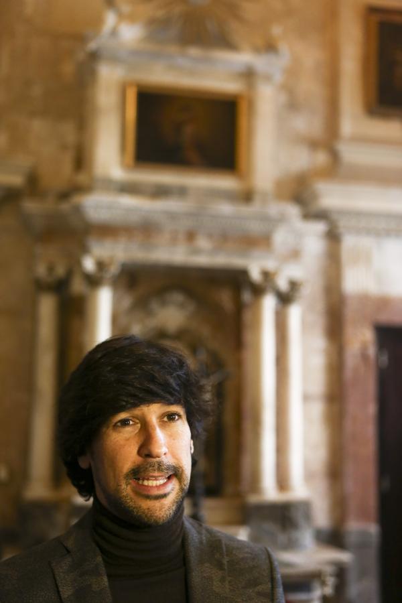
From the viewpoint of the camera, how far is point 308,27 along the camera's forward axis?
7.57m

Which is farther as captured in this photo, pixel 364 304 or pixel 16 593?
pixel 364 304

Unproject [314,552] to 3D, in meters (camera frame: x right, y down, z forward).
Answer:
(1.03, 2.28, 6.27)

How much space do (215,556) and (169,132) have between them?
549 cm

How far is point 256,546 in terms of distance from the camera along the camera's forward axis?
1.70 m

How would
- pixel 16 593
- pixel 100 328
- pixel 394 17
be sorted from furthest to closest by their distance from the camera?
pixel 394 17 → pixel 100 328 → pixel 16 593

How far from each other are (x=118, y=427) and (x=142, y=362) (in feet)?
0.53

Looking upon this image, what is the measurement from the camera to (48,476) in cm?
634

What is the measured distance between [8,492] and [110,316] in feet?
6.34

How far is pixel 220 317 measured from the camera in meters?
6.85

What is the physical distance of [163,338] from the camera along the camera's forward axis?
265 inches

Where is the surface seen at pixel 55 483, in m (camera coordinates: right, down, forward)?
(-1.36, 1.70, 6.45)

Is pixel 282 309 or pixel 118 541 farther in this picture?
pixel 282 309

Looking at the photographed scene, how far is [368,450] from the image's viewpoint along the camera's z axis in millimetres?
6953

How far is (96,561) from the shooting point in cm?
151

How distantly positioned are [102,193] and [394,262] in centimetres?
316

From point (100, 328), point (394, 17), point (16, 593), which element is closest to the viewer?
point (16, 593)

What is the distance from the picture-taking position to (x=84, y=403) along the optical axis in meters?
1.60

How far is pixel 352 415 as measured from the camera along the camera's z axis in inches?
274

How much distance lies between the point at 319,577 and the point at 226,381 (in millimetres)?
2233

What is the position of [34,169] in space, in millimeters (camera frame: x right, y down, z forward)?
(-1644, -1307, 6805)

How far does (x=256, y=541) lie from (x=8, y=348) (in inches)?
117

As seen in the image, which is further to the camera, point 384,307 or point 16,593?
point 384,307
